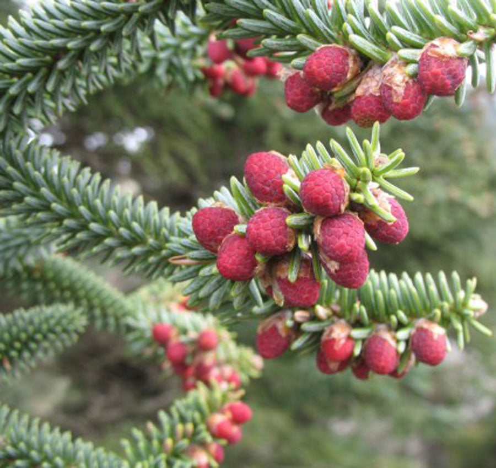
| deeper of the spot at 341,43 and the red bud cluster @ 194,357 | The red bud cluster @ 194,357 |
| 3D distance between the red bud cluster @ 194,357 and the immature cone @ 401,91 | 7 inches |
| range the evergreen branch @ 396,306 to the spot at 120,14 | 4 inches |
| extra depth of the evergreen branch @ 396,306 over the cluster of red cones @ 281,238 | 2 inches |
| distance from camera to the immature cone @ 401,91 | 7 inches |
